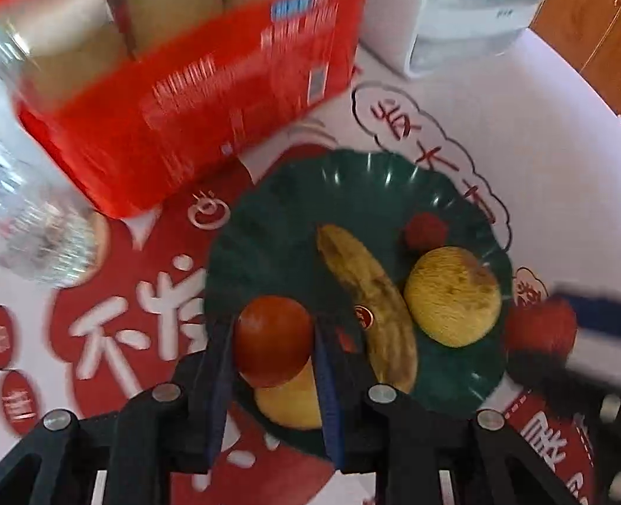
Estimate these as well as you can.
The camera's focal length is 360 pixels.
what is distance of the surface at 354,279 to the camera 24.3cm
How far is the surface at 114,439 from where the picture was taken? 5.9cm
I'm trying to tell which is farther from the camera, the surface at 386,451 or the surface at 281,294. the surface at 281,294
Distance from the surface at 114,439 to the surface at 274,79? 25.8cm
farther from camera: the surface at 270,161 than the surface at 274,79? yes
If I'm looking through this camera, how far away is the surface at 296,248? 27.7cm
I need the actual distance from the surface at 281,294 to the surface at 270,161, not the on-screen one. 12.4cm
